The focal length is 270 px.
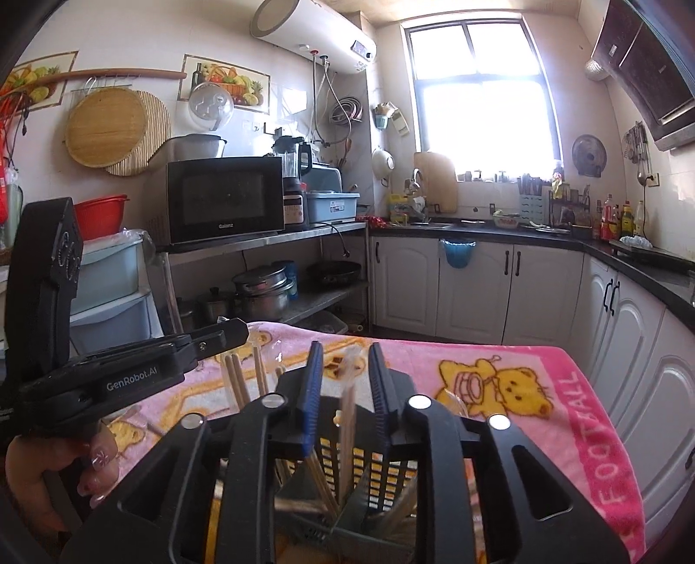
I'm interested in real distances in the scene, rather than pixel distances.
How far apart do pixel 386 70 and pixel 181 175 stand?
6.602ft

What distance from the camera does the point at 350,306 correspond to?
1746 millimetres

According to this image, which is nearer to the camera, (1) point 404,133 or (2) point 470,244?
(2) point 470,244

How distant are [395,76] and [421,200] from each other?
1171mm

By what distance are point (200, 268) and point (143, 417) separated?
0.892m

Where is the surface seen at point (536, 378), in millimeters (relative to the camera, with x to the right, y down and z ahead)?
(352, 170, 376)

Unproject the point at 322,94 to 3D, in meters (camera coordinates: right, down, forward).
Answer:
(-0.155, -1.354, 1.536)

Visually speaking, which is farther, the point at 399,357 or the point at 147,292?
the point at 147,292

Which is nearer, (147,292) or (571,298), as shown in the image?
(147,292)

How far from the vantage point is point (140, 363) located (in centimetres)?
8.3

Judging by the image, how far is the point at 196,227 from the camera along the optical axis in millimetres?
710

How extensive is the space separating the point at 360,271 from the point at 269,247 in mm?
543

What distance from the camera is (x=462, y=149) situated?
1694 mm

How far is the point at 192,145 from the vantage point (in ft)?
2.163

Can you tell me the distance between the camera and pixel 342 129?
1.662 meters

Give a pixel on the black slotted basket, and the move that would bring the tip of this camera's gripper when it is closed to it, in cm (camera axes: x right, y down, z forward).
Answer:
[391,473], offset (3.7, 11.6, 4.5)

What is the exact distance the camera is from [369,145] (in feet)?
5.542

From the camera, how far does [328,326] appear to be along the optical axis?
1340mm
